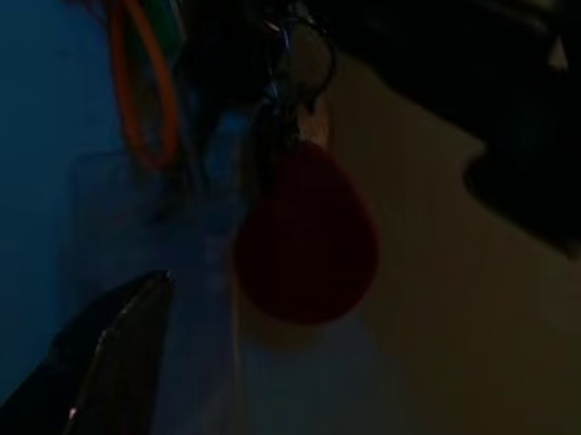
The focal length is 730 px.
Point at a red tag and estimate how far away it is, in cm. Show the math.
Location: (304, 238)
Edge pixels: (268, 316), (350, 179)
Span in the image = √((350 - 268)² + (316 - 179)²) = 160 px
Physical span ≈ 4.2 cm
Depth = focal length · physical span / span in the image = 730 · 4.2 / 160 = 19.2 cm
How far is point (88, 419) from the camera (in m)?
0.077
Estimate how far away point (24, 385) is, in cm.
8.3
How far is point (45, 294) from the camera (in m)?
0.154
